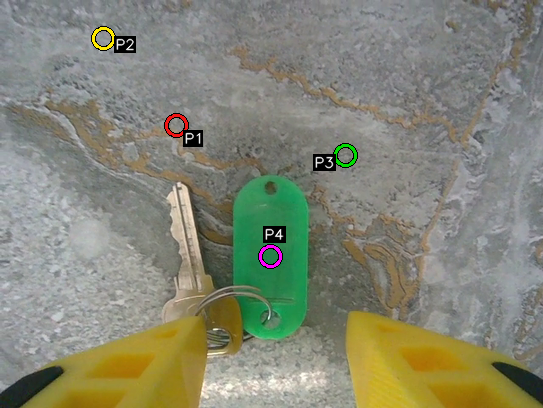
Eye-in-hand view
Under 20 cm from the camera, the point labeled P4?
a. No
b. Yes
b. Yes
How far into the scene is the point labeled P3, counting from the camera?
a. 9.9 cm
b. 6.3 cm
a. 9.9 cm
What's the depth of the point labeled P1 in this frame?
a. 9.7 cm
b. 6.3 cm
a. 9.7 cm
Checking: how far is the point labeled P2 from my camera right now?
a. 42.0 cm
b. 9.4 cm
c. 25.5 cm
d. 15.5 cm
b. 9.4 cm
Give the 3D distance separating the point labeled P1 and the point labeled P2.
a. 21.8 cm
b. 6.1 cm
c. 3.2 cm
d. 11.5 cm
c. 3.2 cm
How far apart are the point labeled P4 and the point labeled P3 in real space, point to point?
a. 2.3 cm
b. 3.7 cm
b. 3.7 cm
